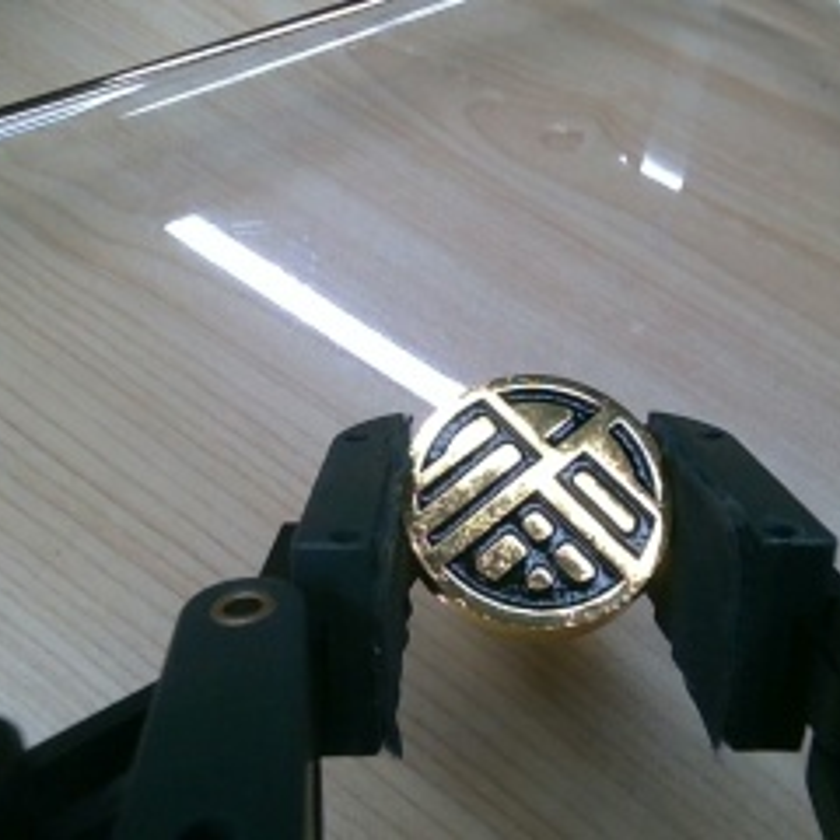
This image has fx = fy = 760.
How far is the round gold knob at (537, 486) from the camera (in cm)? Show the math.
Real size ≈ 3.1 cm
Edges: (537, 379), (537, 631)
Apparent size = 631 - 379 = 252 px
Distance from the camera = focal length · real size / apparent size = 760 · 3.1 / 252 = 9.3 cm
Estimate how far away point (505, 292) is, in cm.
15.6
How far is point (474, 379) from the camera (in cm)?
14.7
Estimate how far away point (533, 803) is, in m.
0.117
